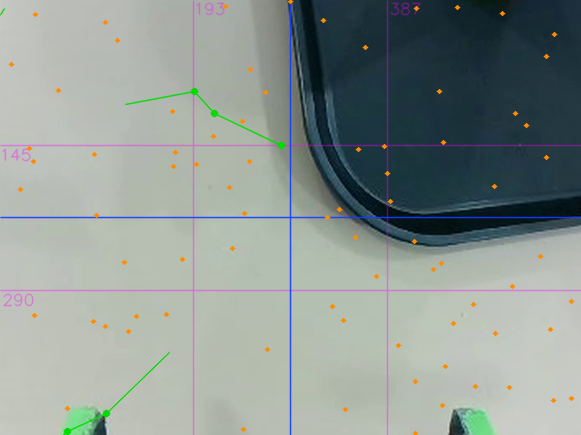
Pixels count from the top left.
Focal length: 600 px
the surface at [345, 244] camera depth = 26.8 cm
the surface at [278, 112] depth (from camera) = 26.4 cm
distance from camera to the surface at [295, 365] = 26.2 cm
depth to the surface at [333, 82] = 26.4 cm
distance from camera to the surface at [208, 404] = 25.2 cm
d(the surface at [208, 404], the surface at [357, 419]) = 7.0 cm
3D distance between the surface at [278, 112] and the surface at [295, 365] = 11.2 cm
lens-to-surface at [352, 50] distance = 26.7 cm
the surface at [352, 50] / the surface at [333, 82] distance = 1.8 cm
